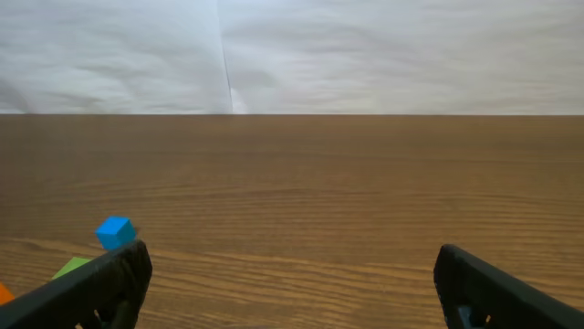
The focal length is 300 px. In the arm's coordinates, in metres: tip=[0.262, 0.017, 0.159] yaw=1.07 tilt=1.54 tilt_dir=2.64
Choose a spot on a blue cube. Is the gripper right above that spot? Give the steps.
Blue cube: at (116, 233)
Spot straight below the gripper: below the image
Gap right in the image ~ -0.207 m
Gap up in the image ~ 0.175 m
Image right, in the arm's axes = (cos(yaw), sin(yaw)) = (cos(1.07), sin(1.07)) = (0.480, 0.877)
Image up, in the arm's axes = (-sin(yaw), cos(yaw)) = (-0.877, 0.480)
Move = gap right * image right + gap up * image up = -0.207 * (0.480, 0.877) + 0.175 * (-0.877, 0.480) = (-0.253, -0.098) m
Goal = tip + move = (0.262, 0.017) + (-0.253, -0.098) = (0.009, -0.081) m
Length of the move = sqrt((-0.253)**2 + (-0.098)**2) = 0.271 m
Lined up (within 0.02 m)? 0.271 >= 0.02, so no
